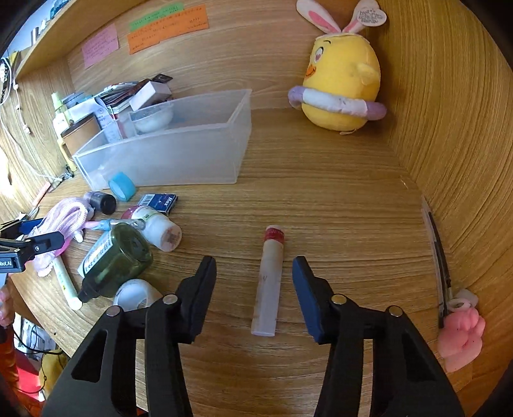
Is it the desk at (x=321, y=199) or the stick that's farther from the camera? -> the desk
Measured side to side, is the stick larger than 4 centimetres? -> no
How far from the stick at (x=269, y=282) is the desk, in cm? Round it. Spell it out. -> ten centimetres
